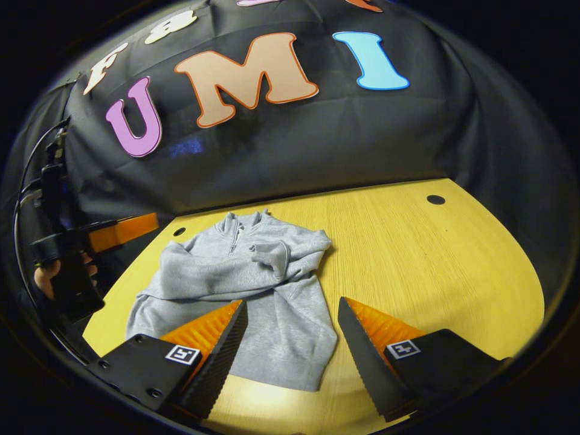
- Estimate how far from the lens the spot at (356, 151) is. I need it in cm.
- It's 52.5cm away.
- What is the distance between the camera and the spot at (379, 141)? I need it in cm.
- The spot at (379, 141) sits about 49.4cm away.
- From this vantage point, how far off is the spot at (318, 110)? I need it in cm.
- About 47.2cm from the camera.
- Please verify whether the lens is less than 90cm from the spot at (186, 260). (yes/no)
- yes
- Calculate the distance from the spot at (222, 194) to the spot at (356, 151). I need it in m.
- That's roughly 0.480m.
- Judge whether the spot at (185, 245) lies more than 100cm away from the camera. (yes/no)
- no
